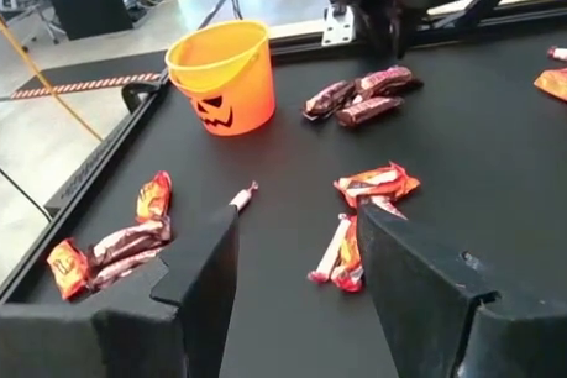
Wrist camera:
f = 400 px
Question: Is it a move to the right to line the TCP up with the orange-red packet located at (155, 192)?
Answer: No.

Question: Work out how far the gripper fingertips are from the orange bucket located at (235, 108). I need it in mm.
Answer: About 436 millimeters.

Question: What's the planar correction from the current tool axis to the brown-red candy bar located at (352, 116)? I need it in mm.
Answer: Right 102 millimeters / down 65 millimeters.

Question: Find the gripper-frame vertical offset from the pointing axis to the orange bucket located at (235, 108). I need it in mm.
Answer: Down 63 millimeters.

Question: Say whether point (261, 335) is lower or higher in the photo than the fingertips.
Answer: Lower.

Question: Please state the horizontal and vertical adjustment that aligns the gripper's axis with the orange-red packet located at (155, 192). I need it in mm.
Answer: Left 138 millimeters / down 144 millimeters.

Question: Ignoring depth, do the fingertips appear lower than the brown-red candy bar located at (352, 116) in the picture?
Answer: Yes.

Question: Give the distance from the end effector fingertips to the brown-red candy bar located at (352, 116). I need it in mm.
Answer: About 410 millimeters.

